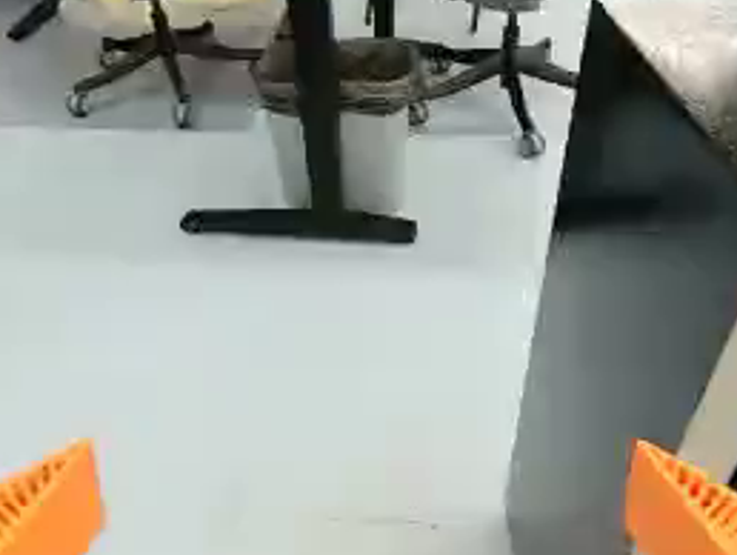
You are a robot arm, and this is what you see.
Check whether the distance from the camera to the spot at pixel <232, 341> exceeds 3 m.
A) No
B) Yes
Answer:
A) No
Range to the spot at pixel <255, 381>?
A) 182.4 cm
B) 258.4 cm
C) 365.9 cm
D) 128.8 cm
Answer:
D) 128.8 cm
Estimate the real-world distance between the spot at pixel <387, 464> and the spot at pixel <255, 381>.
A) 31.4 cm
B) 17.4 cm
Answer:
A) 31.4 cm
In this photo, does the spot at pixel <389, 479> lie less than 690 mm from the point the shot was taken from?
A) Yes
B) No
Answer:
B) No
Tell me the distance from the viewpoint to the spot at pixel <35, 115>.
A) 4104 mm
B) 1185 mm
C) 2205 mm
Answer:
C) 2205 mm
